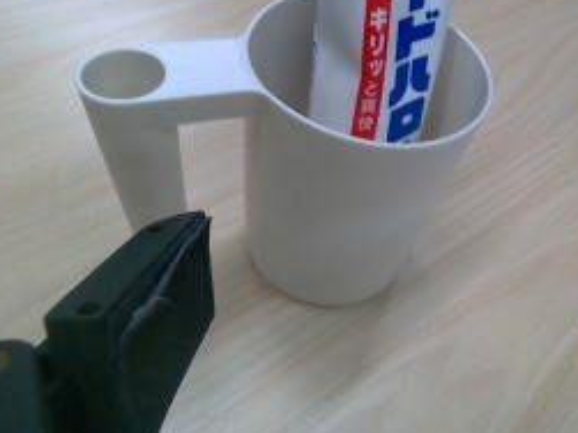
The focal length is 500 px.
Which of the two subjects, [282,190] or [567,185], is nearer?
[282,190]

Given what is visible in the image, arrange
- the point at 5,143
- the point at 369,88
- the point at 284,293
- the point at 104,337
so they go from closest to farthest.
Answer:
the point at 104,337
the point at 369,88
the point at 284,293
the point at 5,143

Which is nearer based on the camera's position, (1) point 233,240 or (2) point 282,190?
(2) point 282,190

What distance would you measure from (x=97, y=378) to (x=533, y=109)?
301 mm

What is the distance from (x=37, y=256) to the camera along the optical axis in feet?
0.680

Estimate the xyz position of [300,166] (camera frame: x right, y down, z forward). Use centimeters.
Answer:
(0.4, -1.4, 14.0)

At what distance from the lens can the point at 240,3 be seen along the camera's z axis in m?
0.331

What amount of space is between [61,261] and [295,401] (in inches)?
4.19

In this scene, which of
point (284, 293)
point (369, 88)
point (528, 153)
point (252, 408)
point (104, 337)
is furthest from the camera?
point (528, 153)

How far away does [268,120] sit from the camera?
136 mm

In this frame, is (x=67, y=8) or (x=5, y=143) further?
(x=67, y=8)

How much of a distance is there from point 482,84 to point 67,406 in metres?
0.135

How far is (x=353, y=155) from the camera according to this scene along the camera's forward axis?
127mm

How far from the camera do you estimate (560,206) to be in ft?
0.812

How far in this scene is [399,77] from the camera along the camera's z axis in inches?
5.72

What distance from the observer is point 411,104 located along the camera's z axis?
0.505 ft

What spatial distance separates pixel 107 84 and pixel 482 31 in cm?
29.7

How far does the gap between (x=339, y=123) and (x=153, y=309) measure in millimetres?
94

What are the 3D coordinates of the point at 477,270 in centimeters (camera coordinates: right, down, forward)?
(8.6, 2.5, 22.0)

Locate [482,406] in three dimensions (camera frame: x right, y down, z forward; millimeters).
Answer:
(74, 72, 183)

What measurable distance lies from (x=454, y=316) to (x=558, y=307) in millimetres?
51

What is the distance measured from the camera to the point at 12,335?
0.618 feet

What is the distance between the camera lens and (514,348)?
0.198 m
